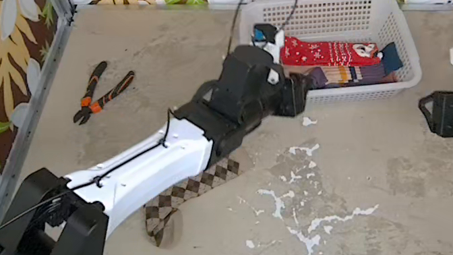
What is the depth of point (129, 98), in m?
1.065
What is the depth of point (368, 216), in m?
0.900
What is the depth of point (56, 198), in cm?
48.7
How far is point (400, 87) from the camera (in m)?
0.994
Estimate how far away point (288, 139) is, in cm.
100.0
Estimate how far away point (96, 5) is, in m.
1.258
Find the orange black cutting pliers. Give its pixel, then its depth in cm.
(87, 106), 103.4 cm
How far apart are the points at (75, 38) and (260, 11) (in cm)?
46.6
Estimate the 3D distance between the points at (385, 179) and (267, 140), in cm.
24.3
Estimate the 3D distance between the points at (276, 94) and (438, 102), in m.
0.243
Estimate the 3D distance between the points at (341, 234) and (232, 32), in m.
0.451
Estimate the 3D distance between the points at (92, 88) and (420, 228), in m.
0.719
